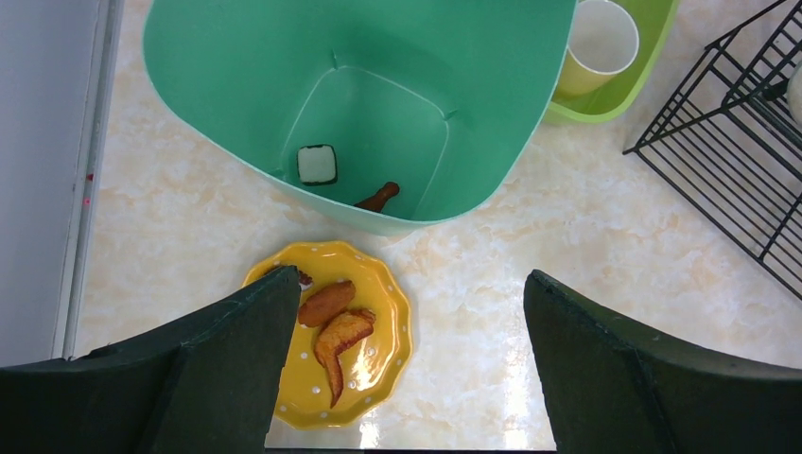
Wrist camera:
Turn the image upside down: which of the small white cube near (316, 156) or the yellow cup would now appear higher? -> the small white cube
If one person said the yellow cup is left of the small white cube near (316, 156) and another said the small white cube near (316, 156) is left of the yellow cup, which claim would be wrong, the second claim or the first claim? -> the first claim
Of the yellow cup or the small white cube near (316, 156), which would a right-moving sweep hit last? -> the yellow cup
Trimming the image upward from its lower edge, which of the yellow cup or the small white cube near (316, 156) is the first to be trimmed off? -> the small white cube
